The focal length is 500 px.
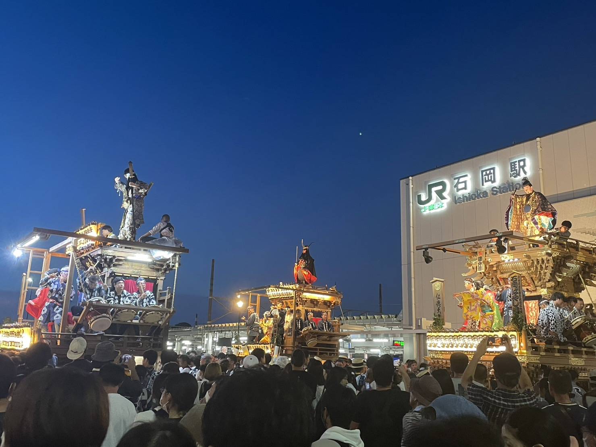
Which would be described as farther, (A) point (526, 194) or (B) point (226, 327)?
(B) point (226, 327)

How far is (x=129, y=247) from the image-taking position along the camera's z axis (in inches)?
602

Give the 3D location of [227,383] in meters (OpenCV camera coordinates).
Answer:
(-0.32, 0.72, 2.24)

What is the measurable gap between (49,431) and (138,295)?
13791 millimetres

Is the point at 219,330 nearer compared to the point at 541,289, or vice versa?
the point at 541,289

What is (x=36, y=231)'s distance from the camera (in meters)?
13.2

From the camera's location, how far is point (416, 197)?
2647cm

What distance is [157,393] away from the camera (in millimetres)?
5434

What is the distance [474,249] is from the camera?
15.4 meters

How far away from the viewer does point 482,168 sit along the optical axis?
23.8m

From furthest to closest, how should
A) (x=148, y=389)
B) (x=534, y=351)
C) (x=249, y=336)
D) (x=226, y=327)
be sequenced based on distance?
(x=226, y=327) > (x=249, y=336) > (x=534, y=351) > (x=148, y=389)

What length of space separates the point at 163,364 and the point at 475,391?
14.7 ft

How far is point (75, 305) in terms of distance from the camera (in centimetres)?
1531

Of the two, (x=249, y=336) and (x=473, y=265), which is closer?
(x=473, y=265)

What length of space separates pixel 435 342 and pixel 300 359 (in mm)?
8028

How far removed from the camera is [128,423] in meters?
4.11

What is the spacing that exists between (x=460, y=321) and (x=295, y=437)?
22342 mm

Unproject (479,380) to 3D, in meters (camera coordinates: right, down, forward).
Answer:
(2.00, 1.73, 5.54)

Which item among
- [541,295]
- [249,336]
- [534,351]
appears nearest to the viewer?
[534,351]

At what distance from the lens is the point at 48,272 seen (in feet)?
53.1

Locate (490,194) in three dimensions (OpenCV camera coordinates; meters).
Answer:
(8.87, -1.36, 23.14)

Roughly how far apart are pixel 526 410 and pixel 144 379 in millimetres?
5693

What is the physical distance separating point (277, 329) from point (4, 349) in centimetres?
944
